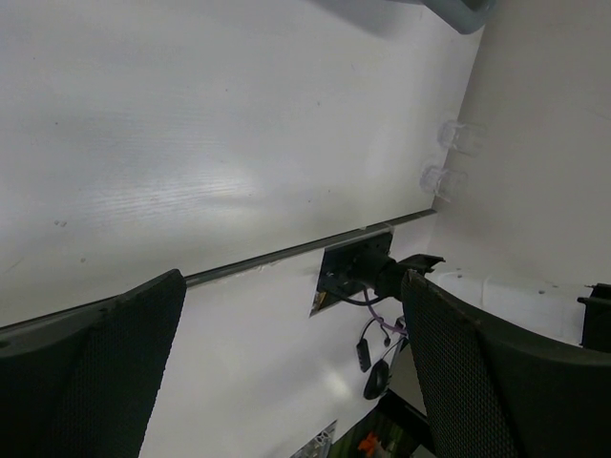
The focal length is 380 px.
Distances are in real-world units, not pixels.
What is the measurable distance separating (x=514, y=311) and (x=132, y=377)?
18.88 inches

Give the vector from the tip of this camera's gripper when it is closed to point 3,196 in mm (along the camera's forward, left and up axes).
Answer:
(119, 213, 43)

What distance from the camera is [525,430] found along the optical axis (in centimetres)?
6.5

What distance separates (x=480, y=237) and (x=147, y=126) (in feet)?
2.274

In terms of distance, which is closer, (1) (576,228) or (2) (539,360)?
(2) (539,360)

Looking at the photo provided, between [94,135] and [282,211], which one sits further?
[282,211]

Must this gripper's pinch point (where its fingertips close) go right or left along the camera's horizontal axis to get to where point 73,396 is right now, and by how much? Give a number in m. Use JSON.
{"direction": "left", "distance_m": 0.043}

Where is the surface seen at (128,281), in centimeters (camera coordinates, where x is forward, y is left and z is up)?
(36.7, 17.4, -4.8)

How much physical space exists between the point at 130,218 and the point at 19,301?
10.9 centimetres

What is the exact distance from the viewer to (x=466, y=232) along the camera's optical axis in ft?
2.642

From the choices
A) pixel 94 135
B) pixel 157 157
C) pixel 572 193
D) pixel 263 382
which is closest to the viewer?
pixel 94 135

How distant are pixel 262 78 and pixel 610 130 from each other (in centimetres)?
58.5

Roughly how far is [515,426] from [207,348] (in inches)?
17.94

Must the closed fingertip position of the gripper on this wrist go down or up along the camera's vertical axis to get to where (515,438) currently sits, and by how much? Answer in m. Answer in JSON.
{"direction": "down", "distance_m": 0.022}

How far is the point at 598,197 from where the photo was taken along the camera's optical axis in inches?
24.90

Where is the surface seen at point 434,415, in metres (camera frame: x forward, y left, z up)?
(0.107, -0.037, -0.053)

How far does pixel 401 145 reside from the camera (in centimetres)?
63.6

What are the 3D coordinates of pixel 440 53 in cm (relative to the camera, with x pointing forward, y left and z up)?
(61.4, -22.3, 29.5)

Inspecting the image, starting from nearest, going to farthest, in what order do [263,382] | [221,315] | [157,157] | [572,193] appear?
[157,157], [221,315], [263,382], [572,193]

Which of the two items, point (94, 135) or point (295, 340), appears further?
point (295, 340)

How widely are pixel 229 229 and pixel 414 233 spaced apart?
0.482 meters

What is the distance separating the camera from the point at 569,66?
62.8cm

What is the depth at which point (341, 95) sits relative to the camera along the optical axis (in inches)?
19.01

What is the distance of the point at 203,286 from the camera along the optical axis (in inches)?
16.99

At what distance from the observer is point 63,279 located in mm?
322

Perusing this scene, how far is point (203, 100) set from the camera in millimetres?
351

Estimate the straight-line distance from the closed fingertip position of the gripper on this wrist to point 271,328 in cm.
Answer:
43.4
